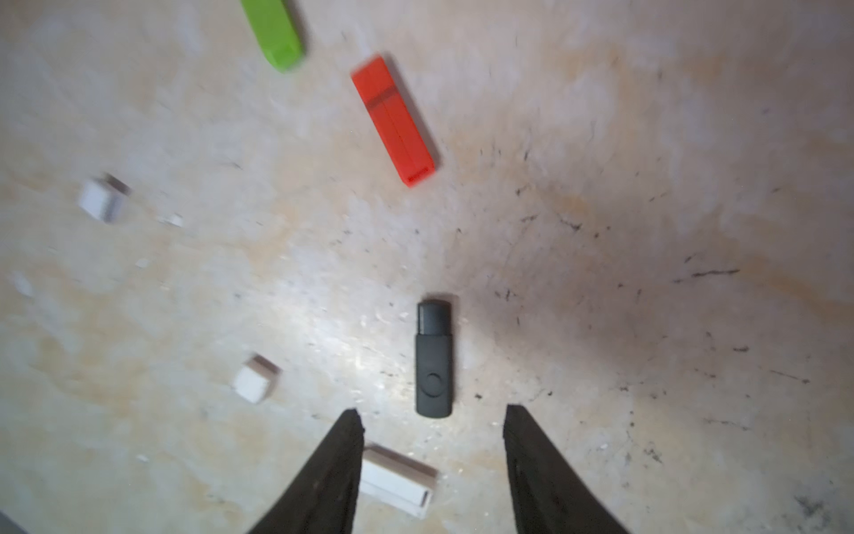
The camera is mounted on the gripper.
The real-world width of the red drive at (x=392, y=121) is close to 1.8 cm.
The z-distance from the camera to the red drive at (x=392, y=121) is 14.0 cm.
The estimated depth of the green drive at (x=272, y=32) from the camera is 14.3 cm.
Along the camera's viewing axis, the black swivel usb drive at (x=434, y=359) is 14.6 cm out.
